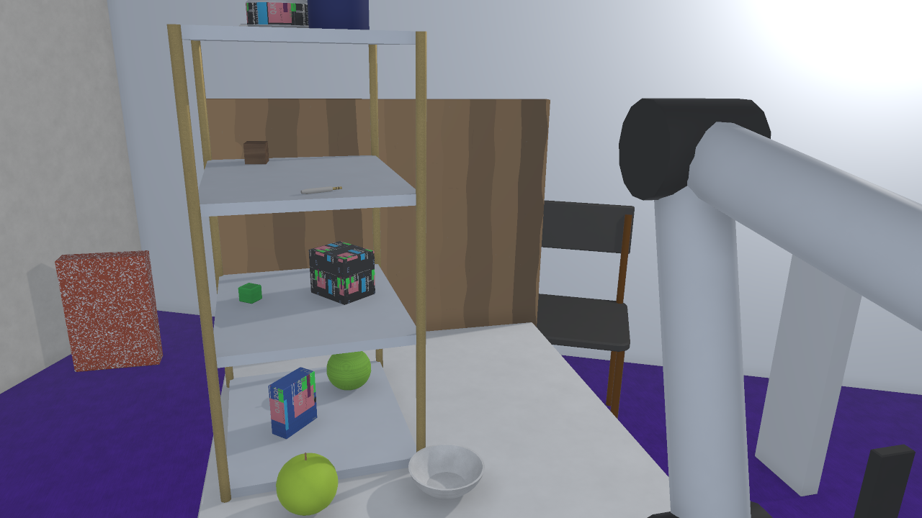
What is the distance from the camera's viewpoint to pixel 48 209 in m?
2.862

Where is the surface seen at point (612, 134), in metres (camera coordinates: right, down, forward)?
(0.653, -0.535, 2.790)

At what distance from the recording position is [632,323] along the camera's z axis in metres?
3.024

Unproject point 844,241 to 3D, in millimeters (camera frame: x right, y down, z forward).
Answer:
(255, -12, 432)

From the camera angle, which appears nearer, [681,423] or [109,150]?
[681,423]

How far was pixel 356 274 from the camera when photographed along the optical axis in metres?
0.980

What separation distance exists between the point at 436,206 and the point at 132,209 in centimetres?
265.8

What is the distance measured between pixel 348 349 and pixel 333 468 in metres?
0.156

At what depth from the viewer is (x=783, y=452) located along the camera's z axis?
223.5cm

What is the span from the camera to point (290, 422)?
978 mm

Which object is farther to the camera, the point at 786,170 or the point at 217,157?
the point at 217,157

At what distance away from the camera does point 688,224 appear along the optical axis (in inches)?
22.42

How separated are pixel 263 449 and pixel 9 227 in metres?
2.373

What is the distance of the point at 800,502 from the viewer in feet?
7.032

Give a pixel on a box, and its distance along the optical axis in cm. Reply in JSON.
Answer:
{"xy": [292, 402], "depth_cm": 97.4}

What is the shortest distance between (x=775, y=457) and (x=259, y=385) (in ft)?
6.273

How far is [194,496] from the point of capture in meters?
2.115

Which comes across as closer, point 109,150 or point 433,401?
point 433,401
